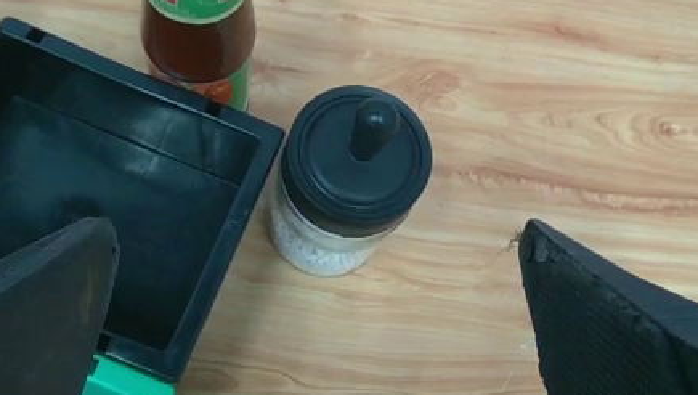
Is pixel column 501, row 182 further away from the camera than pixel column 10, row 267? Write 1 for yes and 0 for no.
1
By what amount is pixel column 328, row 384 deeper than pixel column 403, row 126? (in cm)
I'd say 7.3cm.
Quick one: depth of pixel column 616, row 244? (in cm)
Looks like 41.8cm.
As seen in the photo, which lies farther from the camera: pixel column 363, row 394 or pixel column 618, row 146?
The more distant is pixel column 618, row 146.
